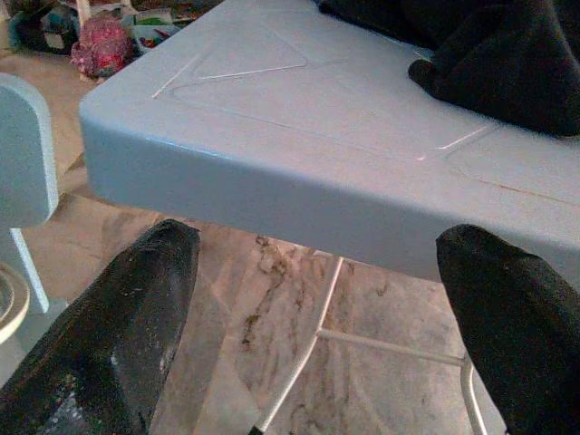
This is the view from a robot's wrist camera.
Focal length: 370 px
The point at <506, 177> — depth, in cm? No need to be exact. 19 cm
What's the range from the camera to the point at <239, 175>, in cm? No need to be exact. 17 cm
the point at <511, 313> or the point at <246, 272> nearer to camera the point at <511, 313>
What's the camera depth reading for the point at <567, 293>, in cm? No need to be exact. 7 cm
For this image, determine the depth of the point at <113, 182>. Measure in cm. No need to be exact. 18 cm
